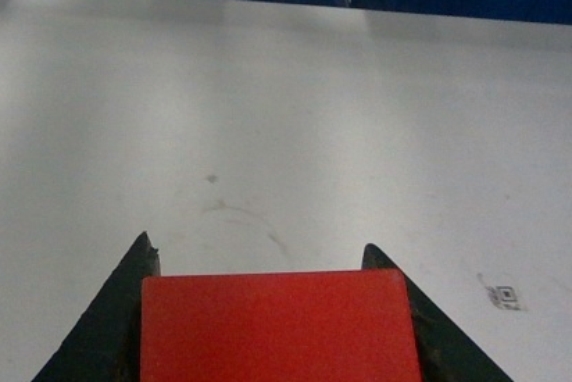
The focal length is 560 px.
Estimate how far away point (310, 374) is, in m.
0.068
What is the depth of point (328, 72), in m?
0.382
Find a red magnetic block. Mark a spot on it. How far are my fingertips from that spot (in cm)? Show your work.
Where the fingertips would meet: at (257, 260), depth: about 10.1 cm
Red magnetic block: at (263, 363), depth: about 6.9 cm
Ahead = object depth - fingertip depth = 6.9 - 10.1 = -3.2 cm
Right of the fingertips: about -0.2 cm
Down from the fingertips: about 0.5 cm
Total distance = sqrt(ahead^2 + right^2 + down^2) = sqrt((-3.2)^2 + (-0.2)^2 + 0.5^2) = 3.2 cm
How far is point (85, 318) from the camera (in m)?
0.074
